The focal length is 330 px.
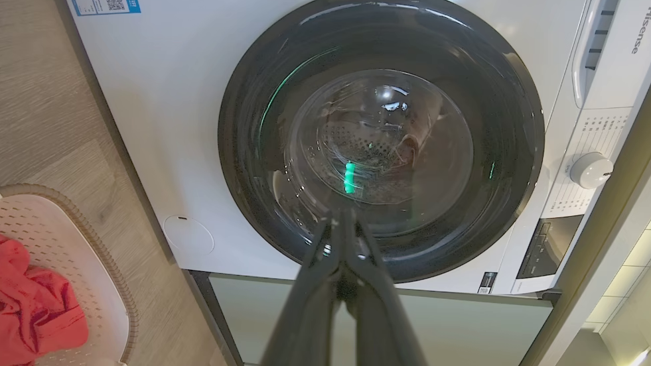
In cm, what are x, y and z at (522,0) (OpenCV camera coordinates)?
(22.7, -21.2, 34.8)

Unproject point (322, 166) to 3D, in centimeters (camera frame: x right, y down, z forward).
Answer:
(-0.5, -2.9, 55.5)

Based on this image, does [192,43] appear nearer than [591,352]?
Yes

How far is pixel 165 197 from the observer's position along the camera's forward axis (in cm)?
65.1

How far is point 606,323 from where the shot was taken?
113.8 centimetres

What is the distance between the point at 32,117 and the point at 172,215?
28.1 cm

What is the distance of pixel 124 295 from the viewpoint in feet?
1.485

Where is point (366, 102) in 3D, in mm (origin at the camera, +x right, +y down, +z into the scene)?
(61, -119, 474)

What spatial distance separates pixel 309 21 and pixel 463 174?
0.314 meters

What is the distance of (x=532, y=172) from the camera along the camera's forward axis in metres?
0.429

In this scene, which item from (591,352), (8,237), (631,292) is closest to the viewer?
(8,237)

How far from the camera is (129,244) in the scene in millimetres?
668

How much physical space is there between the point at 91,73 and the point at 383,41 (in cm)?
48.3

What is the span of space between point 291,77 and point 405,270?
0.382m

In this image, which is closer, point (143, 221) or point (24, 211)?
point (24, 211)

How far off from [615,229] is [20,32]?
92.4 cm

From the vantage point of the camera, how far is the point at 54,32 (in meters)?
0.492

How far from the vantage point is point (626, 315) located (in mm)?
1056

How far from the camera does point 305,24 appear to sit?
0.394 m

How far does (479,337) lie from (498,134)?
0.547 metres

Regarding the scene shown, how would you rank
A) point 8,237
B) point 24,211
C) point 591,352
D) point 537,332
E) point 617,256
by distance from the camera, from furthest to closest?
point 591,352 → point 537,332 → point 617,256 → point 8,237 → point 24,211

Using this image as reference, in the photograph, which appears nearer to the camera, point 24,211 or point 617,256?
point 24,211

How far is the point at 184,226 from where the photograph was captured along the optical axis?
689 mm
